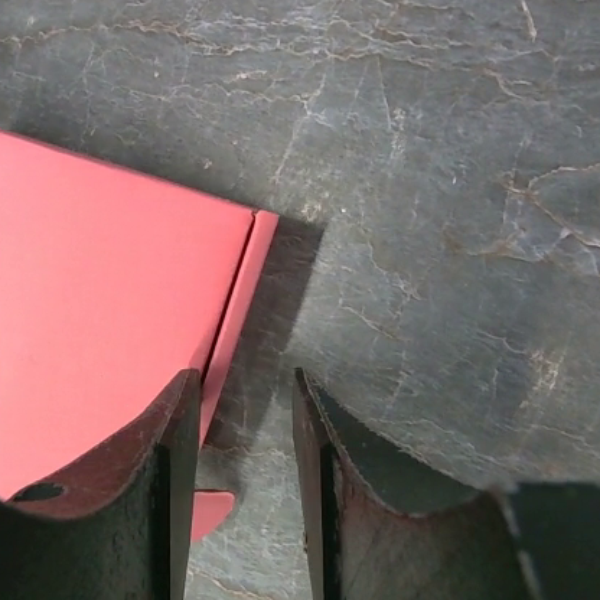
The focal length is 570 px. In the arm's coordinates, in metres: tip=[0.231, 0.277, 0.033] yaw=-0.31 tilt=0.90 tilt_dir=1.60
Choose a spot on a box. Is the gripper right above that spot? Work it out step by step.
Box: at (3, 292)
Where the gripper would land: (273, 372)
Gap right in the image ≈ -0.061 m
Gap up in the image ≈ 0.024 m
Image right, in the arm's axes = (cos(yaw), sin(yaw)) = (cos(-0.31), sin(-0.31)) = (0.952, -0.305)
Image up, in the arm's axes = (-sin(yaw), cos(yaw)) = (0.305, 0.952)
Move = gap right × image right + gap up × image up = -0.061 × (0.952, -0.305) + 0.024 × (0.305, 0.952) = (-0.051, 0.041) m
New position = tip + move = (0.231, 0.277) + (-0.051, 0.041) = (0.180, 0.318) m
Distance to move = √((-0.051)² + 0.041²) = 0.065 m
Lined up (within 0.02 m)? 0.065 ≥ 0.02, so no
